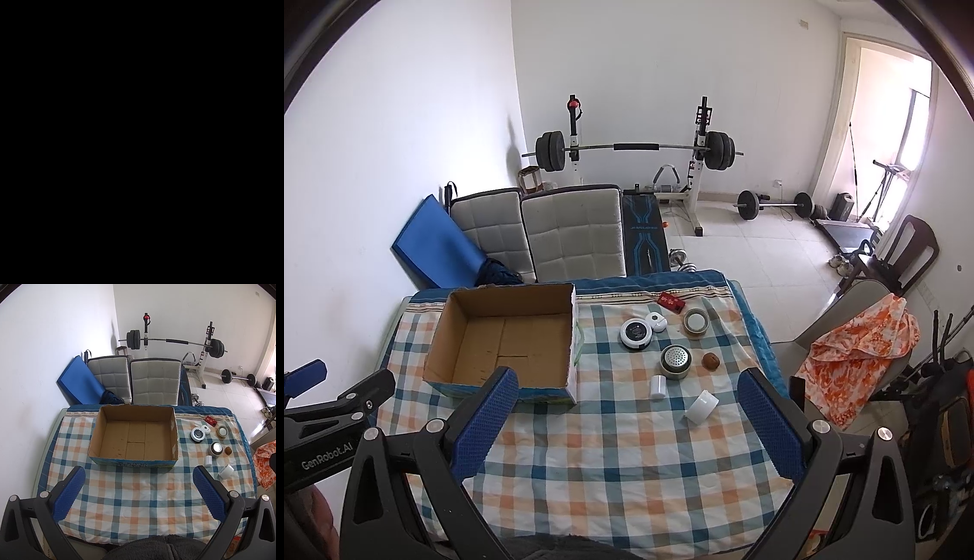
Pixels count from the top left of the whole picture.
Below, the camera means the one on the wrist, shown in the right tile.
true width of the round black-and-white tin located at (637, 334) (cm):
8.0
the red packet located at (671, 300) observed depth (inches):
27.1
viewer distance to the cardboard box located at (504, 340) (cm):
61.7
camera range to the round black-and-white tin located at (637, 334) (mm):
617
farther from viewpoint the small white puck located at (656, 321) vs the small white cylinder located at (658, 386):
small white puck
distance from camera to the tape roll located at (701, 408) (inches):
18.3
